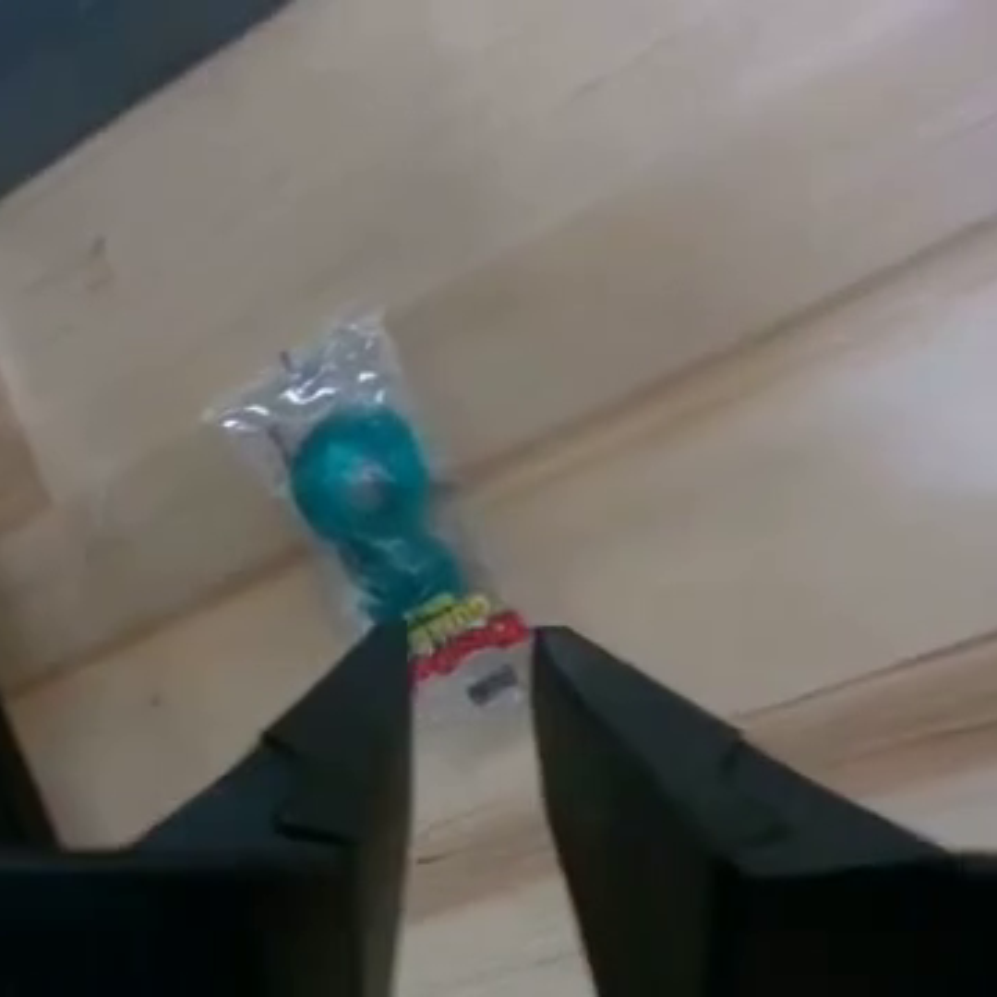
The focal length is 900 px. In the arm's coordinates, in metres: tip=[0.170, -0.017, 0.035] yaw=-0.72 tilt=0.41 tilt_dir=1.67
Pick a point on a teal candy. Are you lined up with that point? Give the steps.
Teal candy: at (364, 483)
Spot straight below the gripper: (538, 596)
Gap right in the picture ≈ -0.028 m
Gap up in the picture ≈ 0.020 m
Picture right, in the arm's axes = (cos(yaw), sin(yaw)) = (cos(-0.72), sin(-0.72)) = (0.752, -0.659)
Picture up, in the arm's axes = (-sin(yaw), cos(yaw)) = (0.659, 0.752)
Move = gap right × picture right + gap up × picture up = -0.028 × (0.752, -0.659) + 0.020 × (0.659, 0.752) = (-0.008, 0.033) m
Goal = tip + move = (0.170, -0.017) + (-0.008, 0.033) = (0.162, 0.016) m
Length of the move = √((-0.008)² + 0.033²) = 0.034 m
Lined up (within 0.02 m)? 0.034 ≥ 0.02, so no
